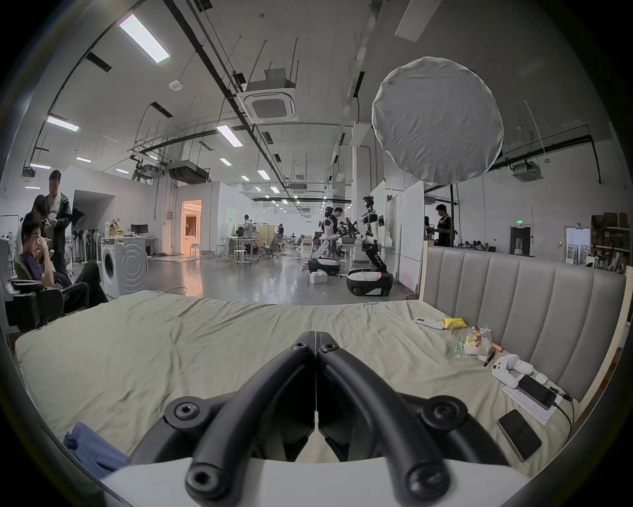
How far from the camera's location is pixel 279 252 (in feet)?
22.32

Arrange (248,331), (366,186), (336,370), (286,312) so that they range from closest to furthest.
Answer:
(336,370)
(248,331)
(286,312)
(366,186)

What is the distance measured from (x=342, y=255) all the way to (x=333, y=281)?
129.0 cm

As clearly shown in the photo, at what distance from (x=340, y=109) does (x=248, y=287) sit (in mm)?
5494

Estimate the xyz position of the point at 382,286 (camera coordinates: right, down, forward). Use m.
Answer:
(0.990, 0.489, 2.661)

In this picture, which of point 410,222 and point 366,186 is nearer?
point 410,222

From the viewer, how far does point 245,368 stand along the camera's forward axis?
0.46 metres

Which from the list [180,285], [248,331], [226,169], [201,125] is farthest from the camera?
[226,169]

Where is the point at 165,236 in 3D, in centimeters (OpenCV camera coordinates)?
(-581.1, -66.8, 566.3)

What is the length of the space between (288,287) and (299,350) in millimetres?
3290

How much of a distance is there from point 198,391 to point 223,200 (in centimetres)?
753.0

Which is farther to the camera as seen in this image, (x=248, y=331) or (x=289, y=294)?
(x=289, y=294)

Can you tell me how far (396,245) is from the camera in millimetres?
3585

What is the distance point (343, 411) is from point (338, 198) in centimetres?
754.2

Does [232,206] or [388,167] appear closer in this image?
[388,167]

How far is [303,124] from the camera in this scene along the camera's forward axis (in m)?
5.56

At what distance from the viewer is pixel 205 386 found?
0.35 meters

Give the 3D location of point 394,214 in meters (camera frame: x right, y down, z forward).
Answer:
(1.649, -0.826, 3.682)

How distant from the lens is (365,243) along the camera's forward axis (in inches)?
107.15

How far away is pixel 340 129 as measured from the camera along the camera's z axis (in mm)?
5305

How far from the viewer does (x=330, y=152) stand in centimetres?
682.1

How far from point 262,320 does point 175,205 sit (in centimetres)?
800.4

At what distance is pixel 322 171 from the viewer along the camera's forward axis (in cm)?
758.0
